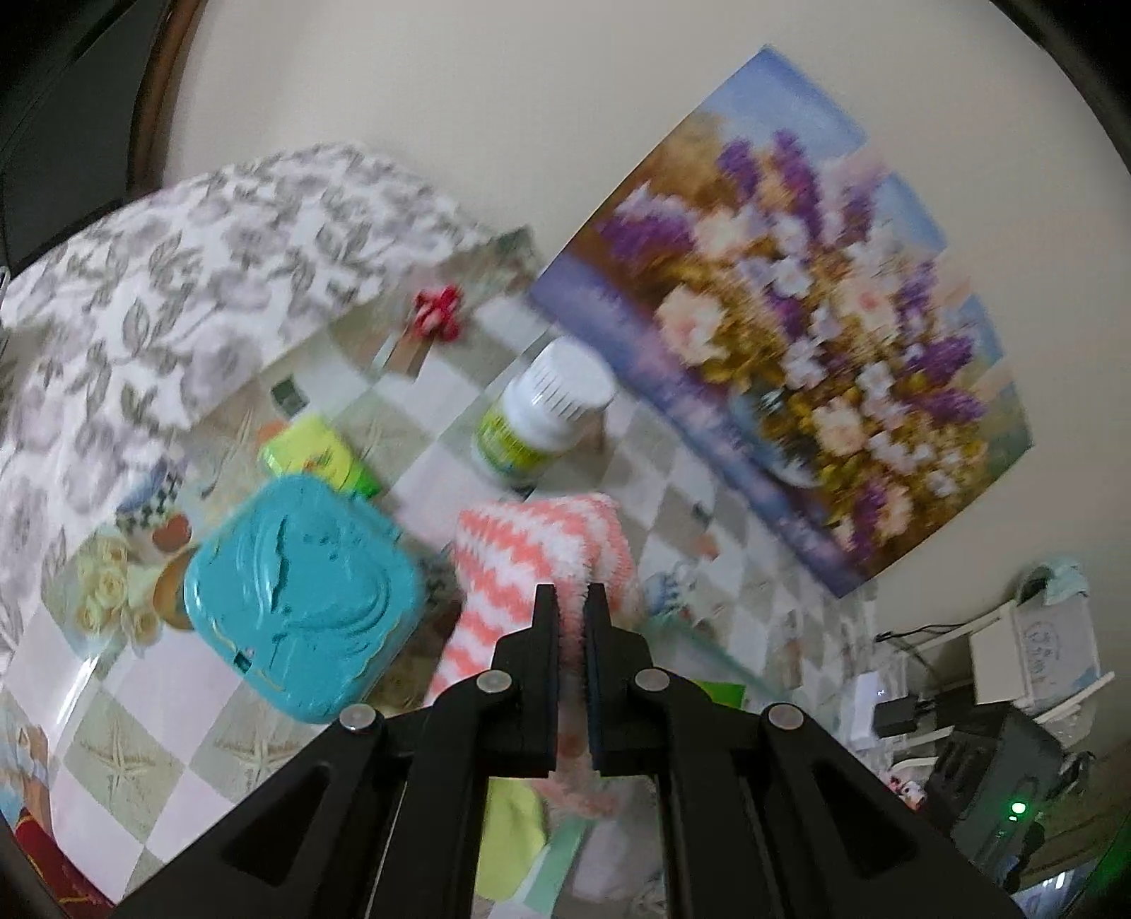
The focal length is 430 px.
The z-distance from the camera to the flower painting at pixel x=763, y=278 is 14.2in.
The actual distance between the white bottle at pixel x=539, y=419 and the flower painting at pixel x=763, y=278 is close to 11.4in.
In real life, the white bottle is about 4.3in long.
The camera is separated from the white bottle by 10.0in.
